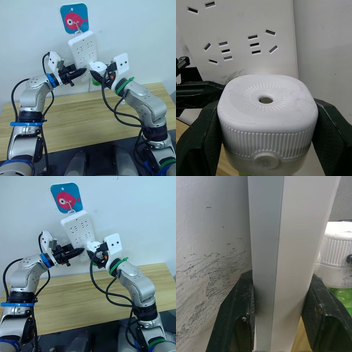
How far from the point at (x=199, y=134) is the mosquito repellent heater @ (x=268, y=110)?
3.4cm.

How far into the scene is the mosquito repellent heater @ (x=268, y=110), counting from the camera?
7.4cm.

Estimate how far the point at (x=228, y=9) lies from the point at (x=241, y=22) in the physical scene.
1.2cm.

Depth to the point at (x=228, y=9), please.
9.3cm.

Looking at this photo, what's the depth of the point at (x=199, y=134)?
6.0cm.

